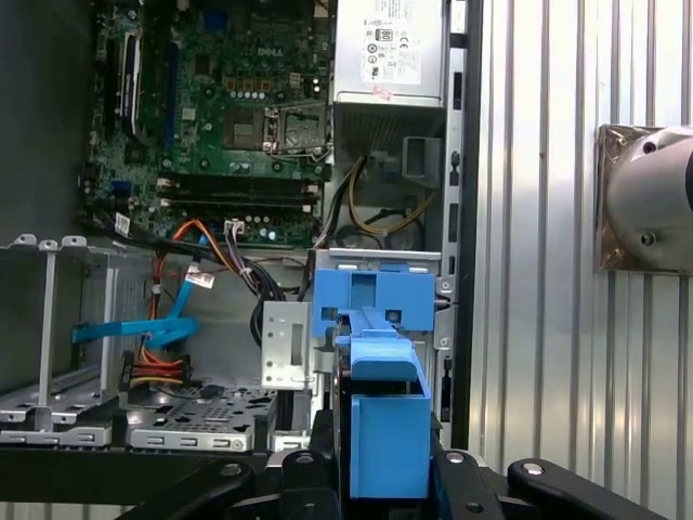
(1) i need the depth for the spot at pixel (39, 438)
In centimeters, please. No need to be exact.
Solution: 28
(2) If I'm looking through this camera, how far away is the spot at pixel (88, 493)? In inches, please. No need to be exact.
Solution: 11
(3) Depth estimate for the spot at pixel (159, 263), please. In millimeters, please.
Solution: 386
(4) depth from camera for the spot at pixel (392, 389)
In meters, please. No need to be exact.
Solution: 0.12
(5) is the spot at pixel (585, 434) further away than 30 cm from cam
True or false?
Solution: True
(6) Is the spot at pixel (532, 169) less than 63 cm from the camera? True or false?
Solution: True
